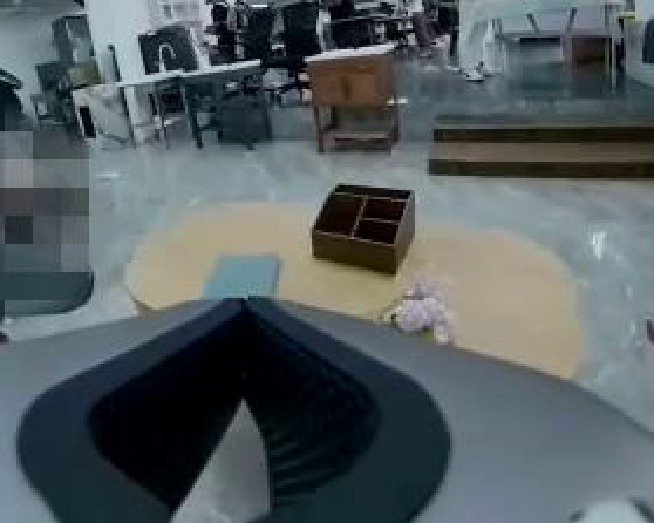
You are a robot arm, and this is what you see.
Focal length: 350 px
**Estimate the distance from the camera to the spot at (373, 308). [m] Format: JSON**
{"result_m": 0.68}

**What's the depth to the spot at (172, 193)? [m] Format: JSON**
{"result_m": 2.30}

**I want to know how far the spot at (200, 94) is from the spot at (343, 118). [m] Format: JSON**
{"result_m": 1.68}

